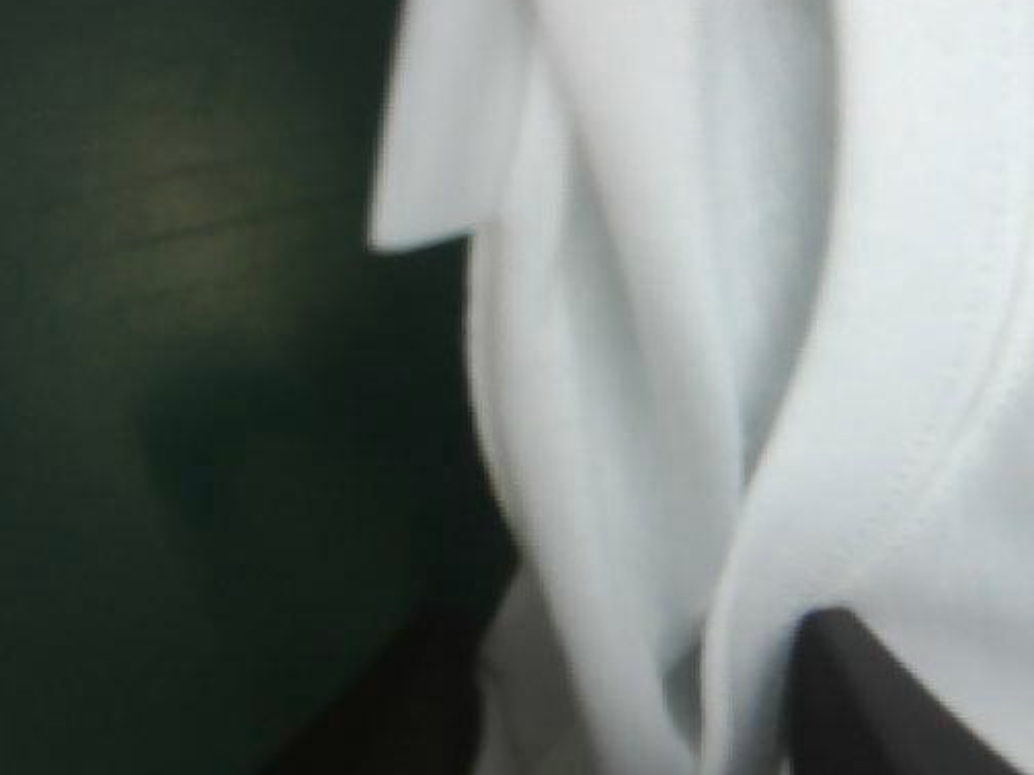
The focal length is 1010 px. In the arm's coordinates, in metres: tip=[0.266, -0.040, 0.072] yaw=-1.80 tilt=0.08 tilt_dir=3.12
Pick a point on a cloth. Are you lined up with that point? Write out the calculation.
Cloth: at (883, 310)
Where the gripper would land: (645, 681)
Error right in the image ≈ 0.023 m
Error up in the image ≈ 0.048 m
Image right, in the arm's axes = (cos(yaw), sin(yaw)) = (cos(-1.80), sin(-1.80)) = (-0.227, -0.974)
Image up, in the arm's axes = (-sin(yaw), cos(yaw)) = (0.974, -0.227)
Move = error right × image right + error up × image up = 0.023 × (-0.227, -0.974) + 0.048 × (0.974, -0.227) = (0.042, -0.033) m
New position = tip + move = (0.266, -0.040) + (0.042, -0.033) = (0.308, -0.073) m
Length of the move = √(0.042² + (-0.033)²) = 0.053 m
Lined up (within 0.02 m)? 0.053 ≥ 0.02, so no
